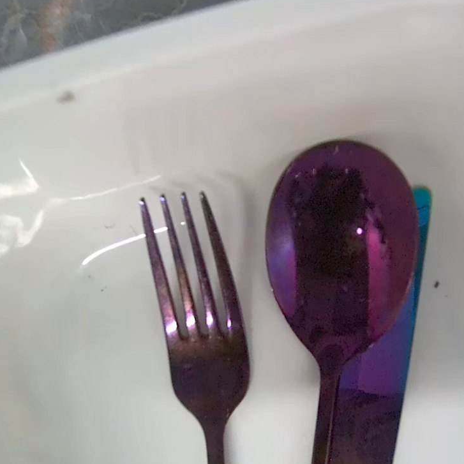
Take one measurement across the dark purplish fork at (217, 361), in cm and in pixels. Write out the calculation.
Physical size ≈ 2.3 cm
Opposite edges: (169, 370), (248, 356)
Size in pixels = √((248 - 169)² + (370 - 356)²) = 80 px
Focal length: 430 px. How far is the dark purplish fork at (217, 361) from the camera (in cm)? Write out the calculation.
Depth = focal length · physical size / size in pixels = 430 · 2.3 / 80 = 12.4 cm
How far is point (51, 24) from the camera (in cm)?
13.1
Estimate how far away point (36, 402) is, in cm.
12.6
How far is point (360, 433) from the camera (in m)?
0.12
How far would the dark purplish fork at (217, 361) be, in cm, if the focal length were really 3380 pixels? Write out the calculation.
Depth = focal length · physical size / size in pixels = 3380 · 2.3 / 80 = 97.2 cm
